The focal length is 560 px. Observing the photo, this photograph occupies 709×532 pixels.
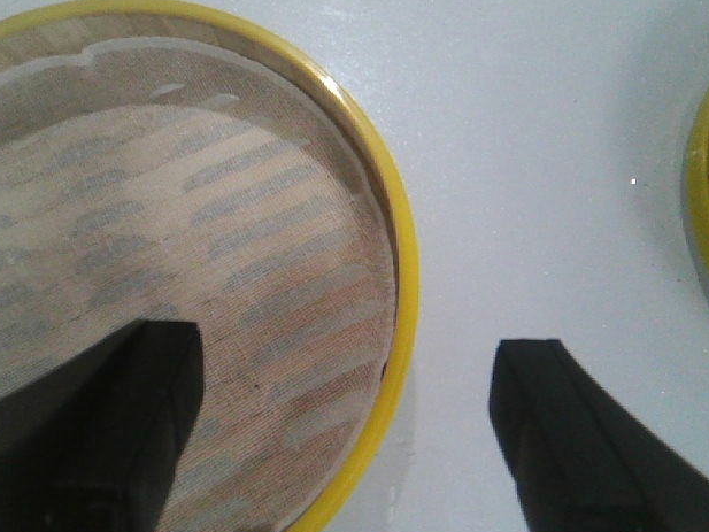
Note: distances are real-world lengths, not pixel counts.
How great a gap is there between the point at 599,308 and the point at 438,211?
8.3 cm

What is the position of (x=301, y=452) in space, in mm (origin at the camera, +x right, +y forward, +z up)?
(-19, 210, -68)

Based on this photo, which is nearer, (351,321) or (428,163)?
(351,321)

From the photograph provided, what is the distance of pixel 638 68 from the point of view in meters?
0.28

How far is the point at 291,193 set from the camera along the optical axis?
0.24 meters

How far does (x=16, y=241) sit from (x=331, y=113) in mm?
145

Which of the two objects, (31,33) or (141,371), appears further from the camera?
(31,33)

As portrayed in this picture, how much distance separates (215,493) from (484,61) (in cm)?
22.8

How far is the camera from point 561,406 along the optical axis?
0.292ft

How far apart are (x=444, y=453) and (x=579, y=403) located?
0.523 feet

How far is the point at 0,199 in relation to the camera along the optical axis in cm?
24.7

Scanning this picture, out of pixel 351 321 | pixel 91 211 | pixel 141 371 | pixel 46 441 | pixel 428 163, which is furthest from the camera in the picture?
pixel 428 163

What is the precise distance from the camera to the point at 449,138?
0.886 ft

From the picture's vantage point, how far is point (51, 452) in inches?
2.90

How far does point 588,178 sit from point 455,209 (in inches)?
2.56

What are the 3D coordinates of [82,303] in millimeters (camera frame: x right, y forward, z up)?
(-111, 232, -15)

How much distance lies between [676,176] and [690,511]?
23.7 centimetres

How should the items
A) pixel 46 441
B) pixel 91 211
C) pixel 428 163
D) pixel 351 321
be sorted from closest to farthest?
1. pixel 46 441
2. pixel 351 321
3. pixel 91 211
4. pixel 428 163

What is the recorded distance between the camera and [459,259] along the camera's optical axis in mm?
257

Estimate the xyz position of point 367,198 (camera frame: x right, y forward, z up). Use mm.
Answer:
(5, 229, 28)

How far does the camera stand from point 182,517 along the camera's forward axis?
0.21 meters

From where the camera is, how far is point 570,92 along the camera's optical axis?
0.28m
